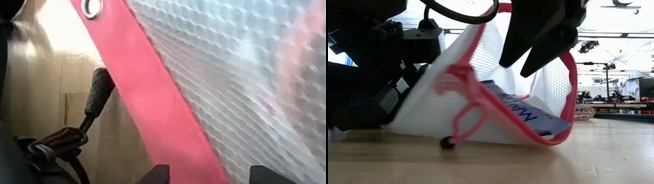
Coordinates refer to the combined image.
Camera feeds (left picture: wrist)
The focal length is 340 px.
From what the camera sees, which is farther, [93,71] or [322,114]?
[93,71]

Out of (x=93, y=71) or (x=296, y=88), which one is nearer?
(x=296, y=88)

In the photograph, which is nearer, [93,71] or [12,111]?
[93,71]

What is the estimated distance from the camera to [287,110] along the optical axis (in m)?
0.10

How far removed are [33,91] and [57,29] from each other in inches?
1.87

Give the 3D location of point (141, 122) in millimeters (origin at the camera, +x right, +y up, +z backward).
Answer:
(-8, -12, -131)

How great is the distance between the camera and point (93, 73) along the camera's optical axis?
19.4 cm

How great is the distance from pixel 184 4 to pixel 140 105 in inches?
1.63

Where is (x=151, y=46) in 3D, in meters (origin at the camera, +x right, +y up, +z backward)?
(-0.004, 0.018, -0.135)

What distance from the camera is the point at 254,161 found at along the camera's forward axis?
0.11m

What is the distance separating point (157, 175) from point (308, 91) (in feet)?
0.16

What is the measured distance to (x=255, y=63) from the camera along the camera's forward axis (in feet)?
0.34

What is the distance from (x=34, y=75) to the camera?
0.796 feet

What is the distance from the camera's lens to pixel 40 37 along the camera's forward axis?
0.798ft

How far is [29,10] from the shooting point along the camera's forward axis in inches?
10.26

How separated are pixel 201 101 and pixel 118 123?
0.07 meters

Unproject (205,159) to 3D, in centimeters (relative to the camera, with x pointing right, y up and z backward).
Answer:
(1.5, -2.4, -11.5)

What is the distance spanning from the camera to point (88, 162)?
191 millimetres

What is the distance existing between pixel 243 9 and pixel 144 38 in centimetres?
4.4

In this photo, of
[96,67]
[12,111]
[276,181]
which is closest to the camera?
[276,181]

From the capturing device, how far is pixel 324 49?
91mm

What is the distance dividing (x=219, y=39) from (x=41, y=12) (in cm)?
17.3

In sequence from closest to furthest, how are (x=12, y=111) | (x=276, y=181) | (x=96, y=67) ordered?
1. (x=276, y=181)
2. (x=96, y=67)
3. (x=12, y=111)
